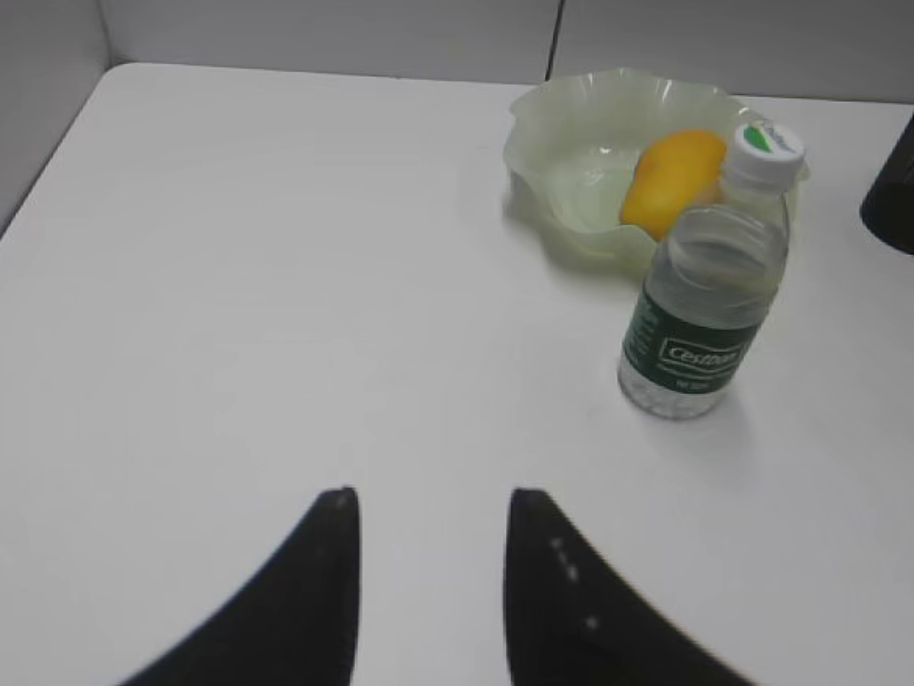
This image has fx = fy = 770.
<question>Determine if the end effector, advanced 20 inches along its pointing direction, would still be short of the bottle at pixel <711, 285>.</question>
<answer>No</answer>
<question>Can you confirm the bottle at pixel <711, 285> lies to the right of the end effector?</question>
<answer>Yes</answer>
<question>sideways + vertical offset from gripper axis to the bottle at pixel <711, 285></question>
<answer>5.5 inches right, 1.3 inches down</answer>
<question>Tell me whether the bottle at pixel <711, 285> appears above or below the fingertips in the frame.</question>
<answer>Above</answer>
